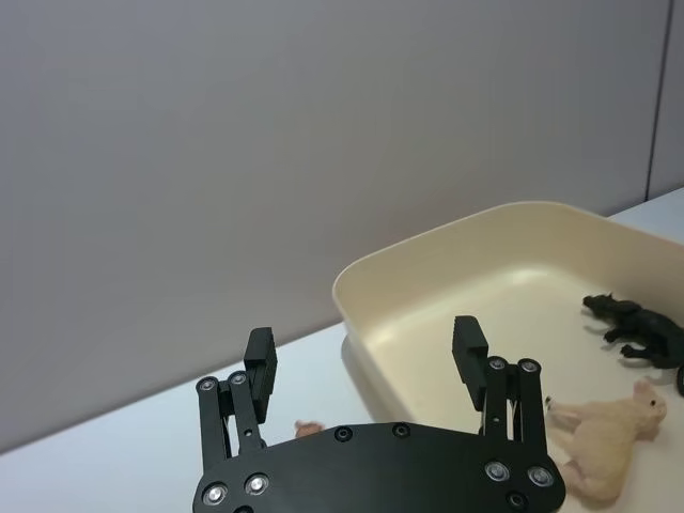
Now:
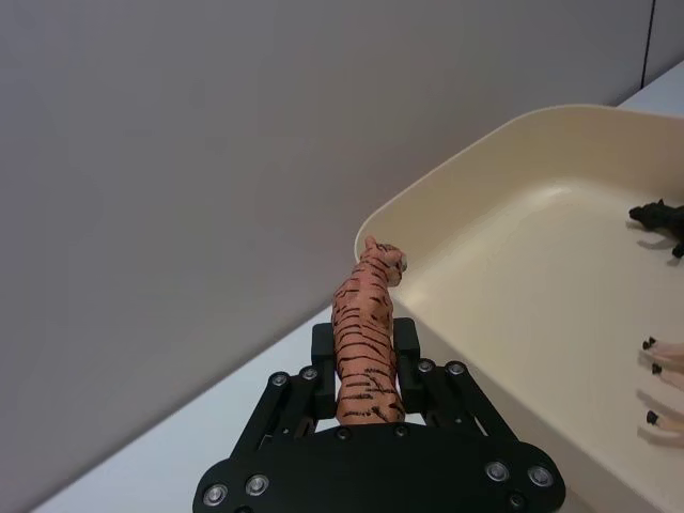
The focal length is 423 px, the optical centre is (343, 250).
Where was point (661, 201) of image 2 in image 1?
[610, 294]
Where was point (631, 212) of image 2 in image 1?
[584, 299]
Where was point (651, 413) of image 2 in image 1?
hidden
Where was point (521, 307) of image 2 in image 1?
hidden
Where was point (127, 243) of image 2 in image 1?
[169, 244]
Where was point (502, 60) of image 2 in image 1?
[495, 158]
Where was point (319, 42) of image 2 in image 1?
[334, 126]
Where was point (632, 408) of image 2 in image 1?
hidden
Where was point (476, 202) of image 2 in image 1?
[455, 269]
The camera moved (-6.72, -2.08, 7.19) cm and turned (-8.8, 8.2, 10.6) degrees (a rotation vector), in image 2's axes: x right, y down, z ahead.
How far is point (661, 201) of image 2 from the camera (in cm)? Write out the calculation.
Same point in image 1: (610, 294)
Lens distortion: small
With the camera's turn undone = (610, 294) rotated by (8.8, -8.2, -10.6) degrees = (530, 187)
Disparity in x = 530 - 661 = -131 px
Pixels from centre = 530 - 343 = 187 px
Depth = (focal length · move right - pixels from centre · move ahead) / disparity = (423 · (-6.72) - 187 · 7.19) / (-131) = (-2842.56 - 1344.53) / (-131) = -4187.09 / (-131) = 32.0 cm
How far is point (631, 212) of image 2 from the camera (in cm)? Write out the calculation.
Same point in image 1: (584, 299)
Lens distortion: small
With the camera's turn undone = (584, 299) rotated by (8.8, -8.2, -10.6) degrees = (509, 196)
Disparity in x = 509 - 631 = -122 px
Pixels from centre = 509 - 343 = 166 px
Depth = (focal length · move right - pixels from centre · move ahead) / disparity = (423 · (-6.72) - 166 · 7.19) / (-122) = (-2842.56 - 1193.54) / (-122) = -4036.1 / (-122) = 33.1 cm
